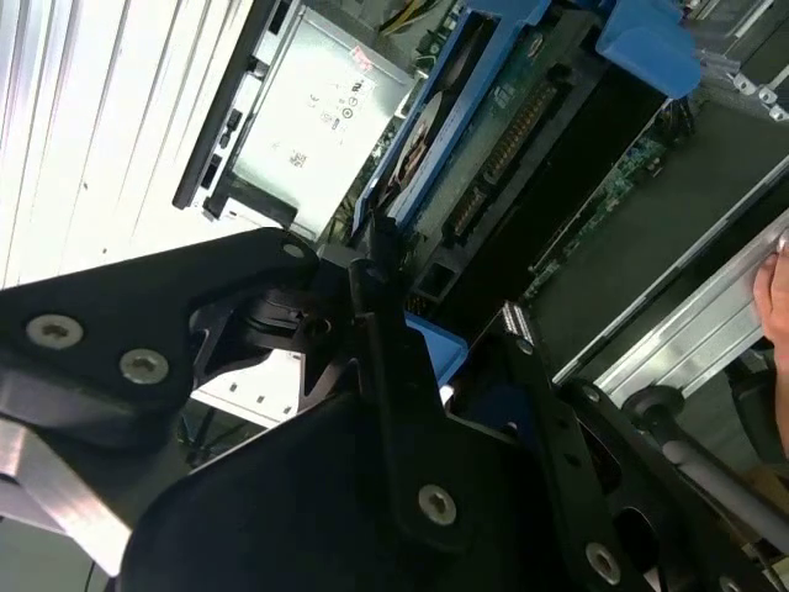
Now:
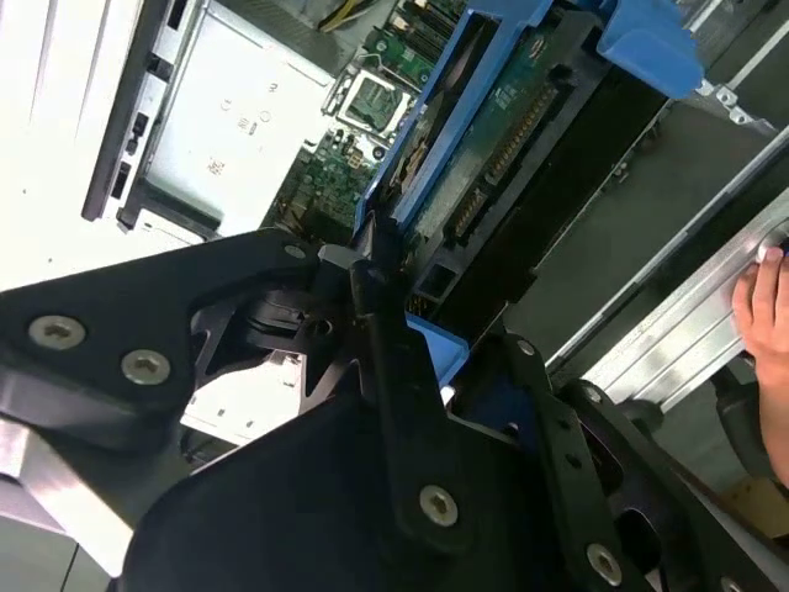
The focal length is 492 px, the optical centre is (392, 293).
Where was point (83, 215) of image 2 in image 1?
[174, 203]
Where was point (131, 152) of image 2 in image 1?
[223, 145]
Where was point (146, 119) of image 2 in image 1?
[239, 114]
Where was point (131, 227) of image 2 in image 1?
[217, 215]
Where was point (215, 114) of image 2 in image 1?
[301, 110]
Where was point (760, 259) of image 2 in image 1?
[779, 249]
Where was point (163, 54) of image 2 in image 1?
[261, 56]
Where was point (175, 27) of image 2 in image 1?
[275, 32]
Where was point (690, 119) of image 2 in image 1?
[722, 117]
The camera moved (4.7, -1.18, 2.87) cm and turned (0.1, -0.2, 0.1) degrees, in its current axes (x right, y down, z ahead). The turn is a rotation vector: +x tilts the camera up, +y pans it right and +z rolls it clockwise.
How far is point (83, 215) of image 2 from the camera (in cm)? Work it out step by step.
Same point in image 1: (174, 203)
Lens distortion: small
Corrected for the turn = (174, 203) rotated by (-0.1, 0.2, -0.1) degrees = (176, 204)
Disparity in x = 176 - 83 = 93 px
Pixels from centre = 176 - 392 = -216 px
Depth = (focal length · move right - pixels from centre · move ahead) / disparity = (492 · 4.7 - (-216) · 2.87) / 93 = (2312.4 - (-619.92)) / 93 = 2932.32 / 93 = 31.5 cm
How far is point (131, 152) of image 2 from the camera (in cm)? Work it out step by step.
Same point in image 1: (223, 145)
Lens distortion: small
Corrected for the turn = (223, 145) rotated by (-0.1, 0.2, -0.1) degrees = (225, 146)
Disparity in x = 225 - 131 = 94 px
Pixels from centre = 225 - 392 = -167 px
Depth = (focal length · move right - pixels from centre · move ahead) / disparity = (492 · 4.7 - (-167) · 2.87) / 94 = (2312.4 - (-479.29)) / 94 = 2791.69 / 94 = 29.7 cm
